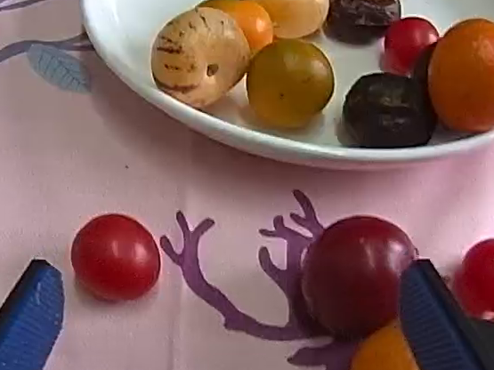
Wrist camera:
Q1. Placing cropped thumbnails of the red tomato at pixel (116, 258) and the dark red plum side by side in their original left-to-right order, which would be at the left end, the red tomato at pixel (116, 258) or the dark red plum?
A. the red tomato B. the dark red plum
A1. A

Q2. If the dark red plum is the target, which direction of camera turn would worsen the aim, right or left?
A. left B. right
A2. A

